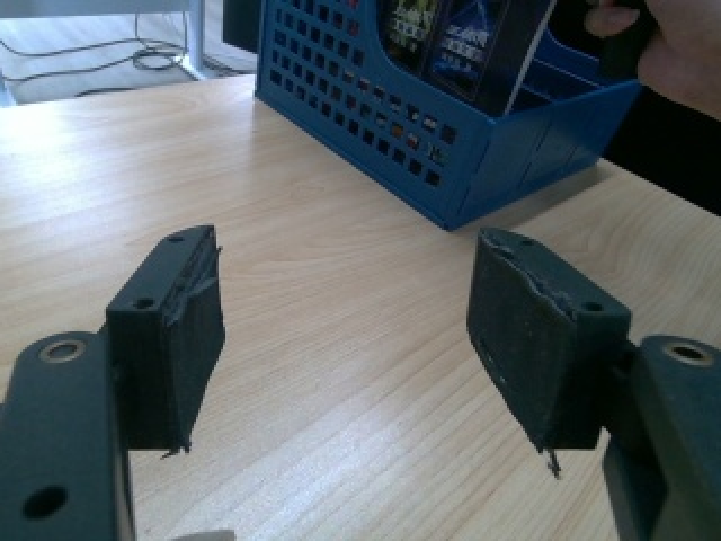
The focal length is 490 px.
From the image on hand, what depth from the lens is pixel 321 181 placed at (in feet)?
1.28

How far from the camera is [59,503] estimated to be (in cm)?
4.8

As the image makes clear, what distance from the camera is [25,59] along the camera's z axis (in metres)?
1.68

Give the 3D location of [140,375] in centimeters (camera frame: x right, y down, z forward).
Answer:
(-3.5, 1.6, 7.4)

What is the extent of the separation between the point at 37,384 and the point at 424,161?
332mm

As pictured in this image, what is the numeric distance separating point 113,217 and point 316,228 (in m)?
0.13

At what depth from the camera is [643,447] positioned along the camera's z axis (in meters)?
0.07

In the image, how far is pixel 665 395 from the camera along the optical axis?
0.214 feet

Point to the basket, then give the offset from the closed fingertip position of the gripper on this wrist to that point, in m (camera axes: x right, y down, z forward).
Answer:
(368, 102), offset (0.011, -0.128, 0.281)

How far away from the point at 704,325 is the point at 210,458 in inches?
13.18

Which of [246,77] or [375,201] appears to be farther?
[246,77]

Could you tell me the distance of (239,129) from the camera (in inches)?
16.75

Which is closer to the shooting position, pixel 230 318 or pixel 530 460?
pixel 530 460

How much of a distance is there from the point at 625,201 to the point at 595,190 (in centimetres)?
2.7

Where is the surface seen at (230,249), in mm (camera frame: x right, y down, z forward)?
(-83, -14, 305)

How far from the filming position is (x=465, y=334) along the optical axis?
295 mm

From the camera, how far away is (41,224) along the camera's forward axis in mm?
284

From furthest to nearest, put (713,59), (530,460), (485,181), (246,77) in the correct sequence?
(246,77), (485,181), (713,59), (530,460)
